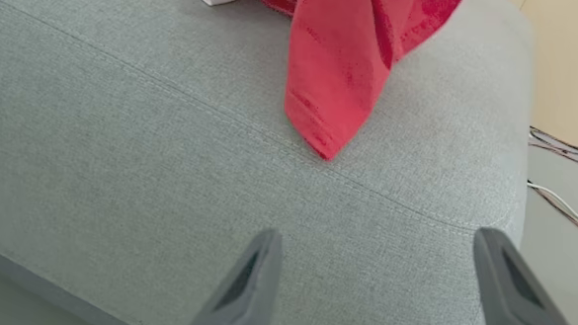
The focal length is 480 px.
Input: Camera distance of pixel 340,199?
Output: approximately 352 millimetres
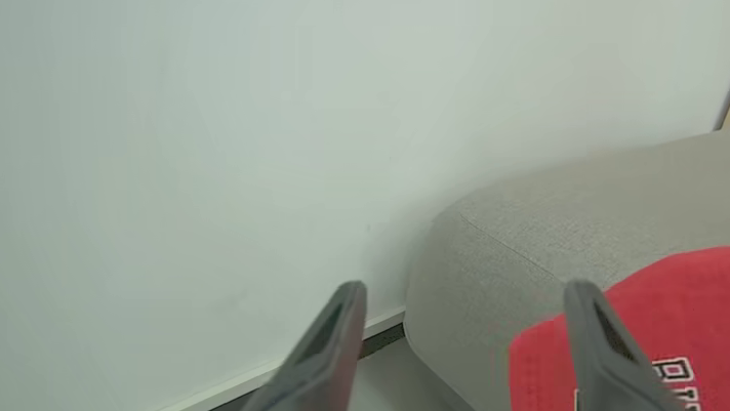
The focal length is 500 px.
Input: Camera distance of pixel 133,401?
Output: approximately 617 millimetres
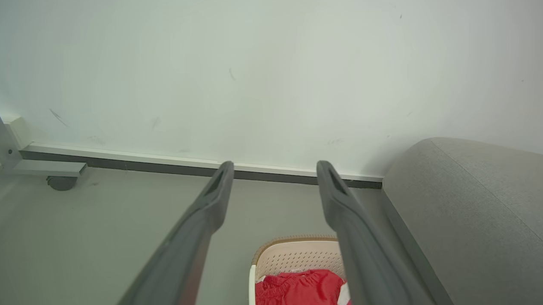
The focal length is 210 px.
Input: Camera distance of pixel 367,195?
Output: approximately 839 millimetres
